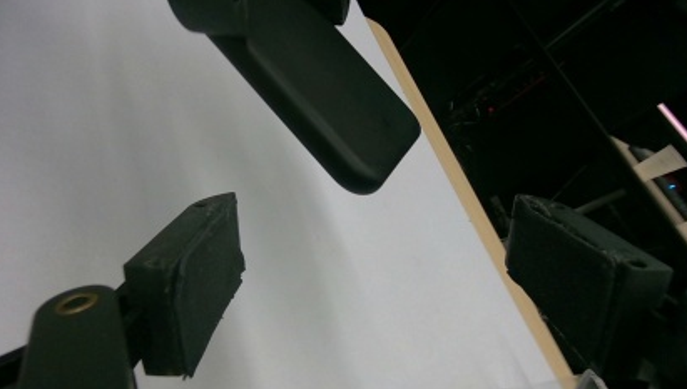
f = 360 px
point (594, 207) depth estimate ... 139 centimeters
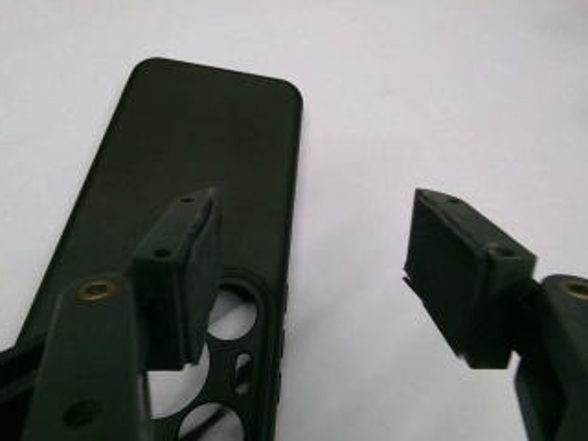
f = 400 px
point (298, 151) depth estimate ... 17 centimeters
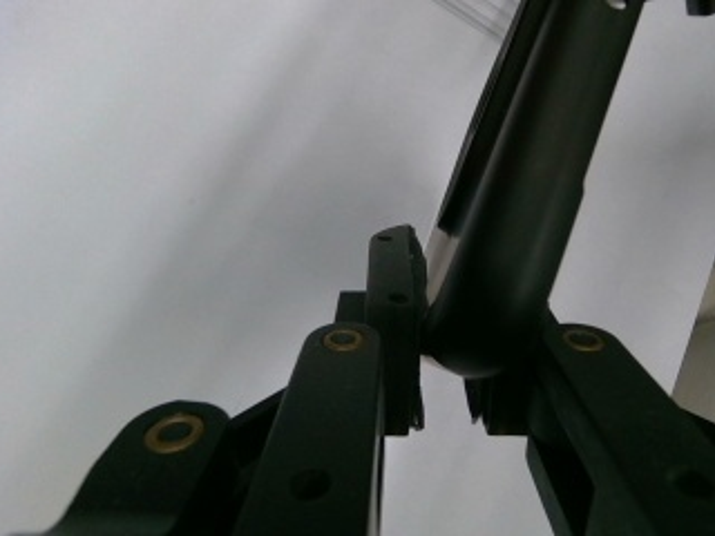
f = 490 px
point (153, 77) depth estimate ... 23 centimeters
